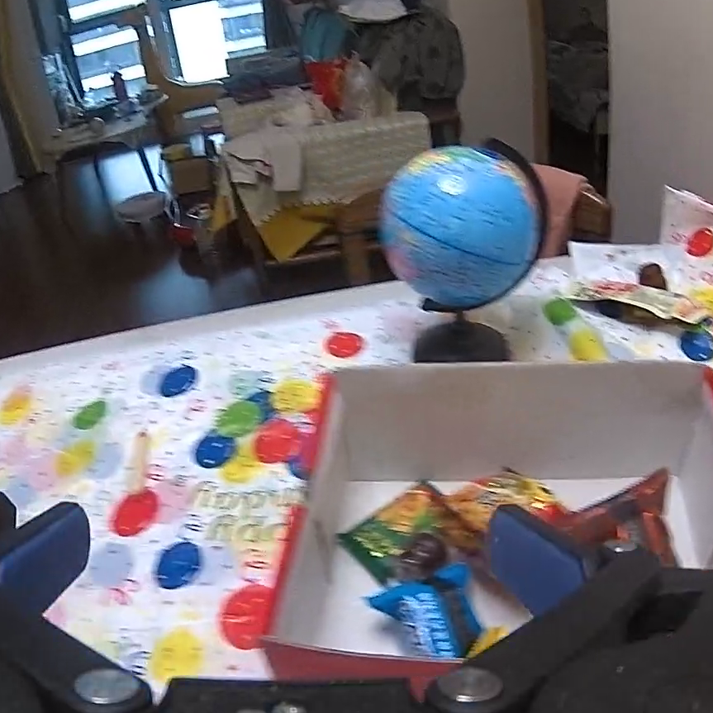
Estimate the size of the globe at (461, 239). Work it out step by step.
Physical size: about 14.0 cm
Edge pixels: (456, 146), (466, 311)
Size in the image = sqrt((466 - 456)^2 + (311 - 146)^2) = 165 px
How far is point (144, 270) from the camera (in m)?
2.703
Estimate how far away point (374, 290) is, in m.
0.730
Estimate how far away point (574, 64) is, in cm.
315.8
